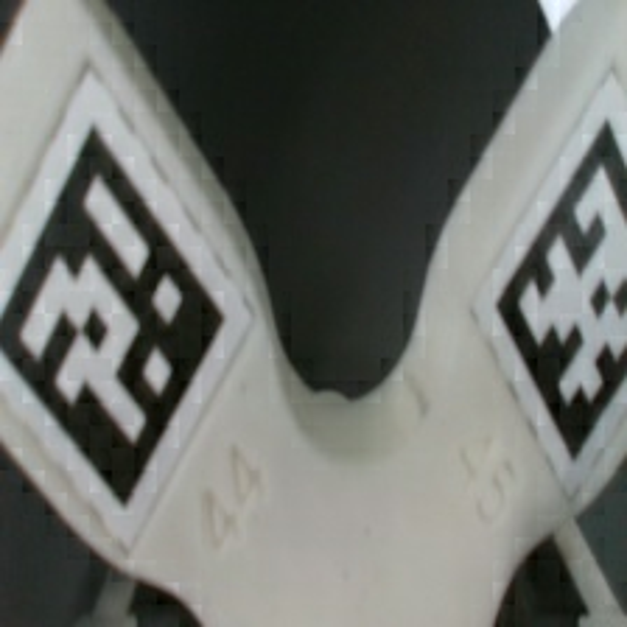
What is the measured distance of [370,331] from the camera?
16.0cm

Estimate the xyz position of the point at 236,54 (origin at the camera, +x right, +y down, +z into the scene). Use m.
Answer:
(-0.026, -0.046, 0.143)

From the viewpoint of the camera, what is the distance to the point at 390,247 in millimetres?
157

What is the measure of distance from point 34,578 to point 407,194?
0.511 feet

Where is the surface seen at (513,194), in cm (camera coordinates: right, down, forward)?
(2.7, -0.9, 6.1)

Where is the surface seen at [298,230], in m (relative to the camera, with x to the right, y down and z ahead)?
(-0.007, -0.015, 0.153)

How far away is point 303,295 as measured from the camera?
0.156 m

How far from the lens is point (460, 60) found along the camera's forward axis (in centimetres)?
15.1

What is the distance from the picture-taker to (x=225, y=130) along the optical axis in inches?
5.76

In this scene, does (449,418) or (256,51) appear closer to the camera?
(449,418)

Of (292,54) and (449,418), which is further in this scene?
(292,54)

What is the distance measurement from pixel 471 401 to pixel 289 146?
9.7 cm

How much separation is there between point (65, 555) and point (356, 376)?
11.2 centimetres

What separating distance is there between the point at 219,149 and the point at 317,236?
0.037 meters

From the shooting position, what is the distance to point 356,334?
160 mm

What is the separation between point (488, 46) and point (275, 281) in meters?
0.086

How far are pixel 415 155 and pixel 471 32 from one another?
0.096 feet

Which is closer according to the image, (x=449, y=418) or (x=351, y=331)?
(x=449, y=418)

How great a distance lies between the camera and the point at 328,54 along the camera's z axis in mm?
146

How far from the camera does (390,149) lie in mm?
152

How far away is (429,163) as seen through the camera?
154 mm
